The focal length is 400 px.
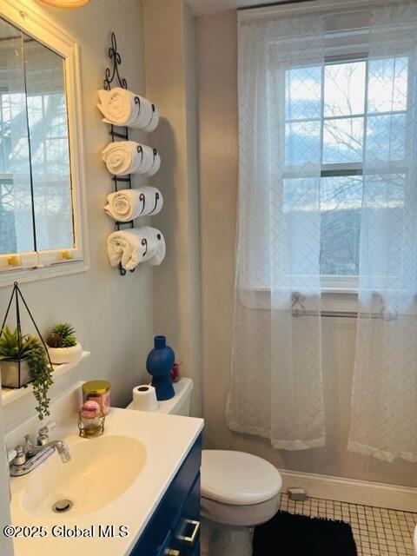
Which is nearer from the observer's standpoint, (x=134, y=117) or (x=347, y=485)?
(x=134, y=117)

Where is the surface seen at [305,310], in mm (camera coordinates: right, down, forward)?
(484, 163, 2016)

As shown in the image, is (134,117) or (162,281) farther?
(162,281)

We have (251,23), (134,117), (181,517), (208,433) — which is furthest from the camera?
(208,433)

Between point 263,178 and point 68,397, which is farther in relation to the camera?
point 263,178

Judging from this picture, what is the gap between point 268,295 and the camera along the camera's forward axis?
2.07 m

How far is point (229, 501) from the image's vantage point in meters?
1.58

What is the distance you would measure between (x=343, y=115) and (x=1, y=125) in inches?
59.0

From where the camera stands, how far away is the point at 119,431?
50.7 inches

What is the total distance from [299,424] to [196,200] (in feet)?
4.18

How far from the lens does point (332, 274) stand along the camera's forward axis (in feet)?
6.63

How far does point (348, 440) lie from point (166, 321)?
3.61 ft

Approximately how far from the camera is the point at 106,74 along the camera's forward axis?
5.13 feet

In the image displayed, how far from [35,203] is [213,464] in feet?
4.35

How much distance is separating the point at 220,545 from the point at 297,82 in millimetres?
2075

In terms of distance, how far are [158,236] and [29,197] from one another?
2.31 feet

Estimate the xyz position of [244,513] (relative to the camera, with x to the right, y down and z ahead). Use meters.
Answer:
(0.14, 0.92, 1.58)

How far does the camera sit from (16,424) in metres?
1.11

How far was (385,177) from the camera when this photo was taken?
1.84 m

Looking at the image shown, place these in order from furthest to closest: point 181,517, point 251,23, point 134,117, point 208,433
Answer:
point 208,433 > point 251,23 > point 134,117 > point 181,517

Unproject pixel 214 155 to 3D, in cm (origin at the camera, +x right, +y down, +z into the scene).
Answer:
(3, -63, 209)

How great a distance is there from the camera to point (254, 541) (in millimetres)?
1862

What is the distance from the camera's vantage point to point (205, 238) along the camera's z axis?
2.16 m
